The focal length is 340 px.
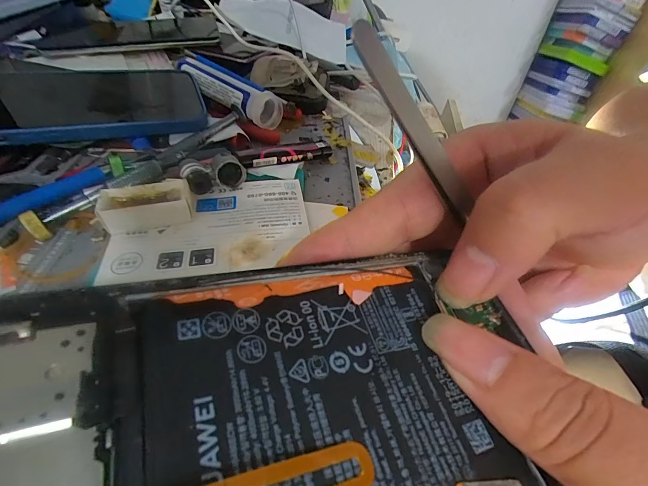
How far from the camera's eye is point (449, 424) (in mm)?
81

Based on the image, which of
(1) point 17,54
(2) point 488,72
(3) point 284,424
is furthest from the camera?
(2) point 488,72

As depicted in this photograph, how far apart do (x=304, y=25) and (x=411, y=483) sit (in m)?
0.50

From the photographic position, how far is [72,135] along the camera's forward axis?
236 mm

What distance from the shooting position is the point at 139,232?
7.88 inches

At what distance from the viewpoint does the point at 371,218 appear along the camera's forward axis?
0.11 m

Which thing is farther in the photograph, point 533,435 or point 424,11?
point 424,11

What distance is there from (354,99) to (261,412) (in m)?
0.39

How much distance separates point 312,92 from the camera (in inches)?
13.08

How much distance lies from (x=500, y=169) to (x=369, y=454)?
99 mm

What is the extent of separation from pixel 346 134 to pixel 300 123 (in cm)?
4.9

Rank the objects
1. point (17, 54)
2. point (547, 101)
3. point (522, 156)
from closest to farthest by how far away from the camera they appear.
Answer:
point (522, 156), point (17, 54), point (547, 101)

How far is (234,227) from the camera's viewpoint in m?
0.21

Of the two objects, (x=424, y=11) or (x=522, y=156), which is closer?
(x=522, y=156)

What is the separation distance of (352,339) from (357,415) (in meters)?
0.02

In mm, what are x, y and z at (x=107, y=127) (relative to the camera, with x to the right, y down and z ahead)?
(-153, -82, 241)

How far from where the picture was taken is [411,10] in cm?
84.9

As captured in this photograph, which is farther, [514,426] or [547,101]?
[547,101]

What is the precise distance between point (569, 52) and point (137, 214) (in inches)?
37.80

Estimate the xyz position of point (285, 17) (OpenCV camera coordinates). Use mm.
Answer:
(-49, -285, 430)

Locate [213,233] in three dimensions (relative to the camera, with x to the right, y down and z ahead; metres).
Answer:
(-0.066, -0.005, 0.202)

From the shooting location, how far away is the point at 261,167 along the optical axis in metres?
0.26

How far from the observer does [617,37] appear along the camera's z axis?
27.86 inches
